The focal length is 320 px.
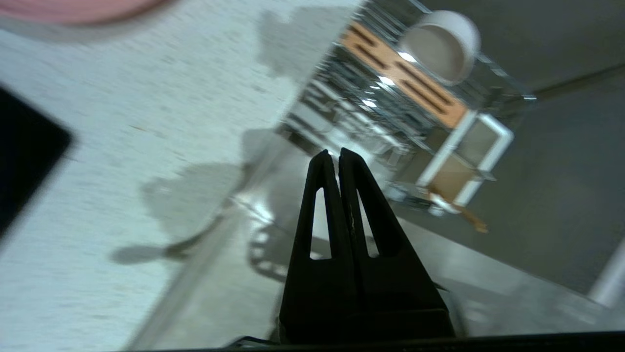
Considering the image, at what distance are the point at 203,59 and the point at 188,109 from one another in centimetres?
3.5

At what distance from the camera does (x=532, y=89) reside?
2.150 feet

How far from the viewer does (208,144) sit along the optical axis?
21.7 centimetres

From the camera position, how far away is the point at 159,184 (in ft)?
0.703

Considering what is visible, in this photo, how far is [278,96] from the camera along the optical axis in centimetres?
22.0

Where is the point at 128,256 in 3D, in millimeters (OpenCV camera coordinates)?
(-125, 52, 214)

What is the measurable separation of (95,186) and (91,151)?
23 mm

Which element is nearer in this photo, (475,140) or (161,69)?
(161,69)

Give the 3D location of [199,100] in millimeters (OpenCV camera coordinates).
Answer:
(-77, -54, 216)

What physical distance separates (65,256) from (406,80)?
0.488 meters

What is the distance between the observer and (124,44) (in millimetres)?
211

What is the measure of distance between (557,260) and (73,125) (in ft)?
1.677

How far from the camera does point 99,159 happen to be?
0.210m

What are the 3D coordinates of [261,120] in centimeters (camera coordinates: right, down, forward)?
(-3.5, -4.1, 21.9)

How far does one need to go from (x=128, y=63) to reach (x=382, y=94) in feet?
1.345

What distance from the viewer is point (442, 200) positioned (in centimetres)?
52.5

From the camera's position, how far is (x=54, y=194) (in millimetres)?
208

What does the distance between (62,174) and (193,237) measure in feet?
0.306

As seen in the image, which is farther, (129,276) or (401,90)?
(401,90)

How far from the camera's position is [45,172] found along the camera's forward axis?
20.6 cm

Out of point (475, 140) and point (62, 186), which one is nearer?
point (62, 186)
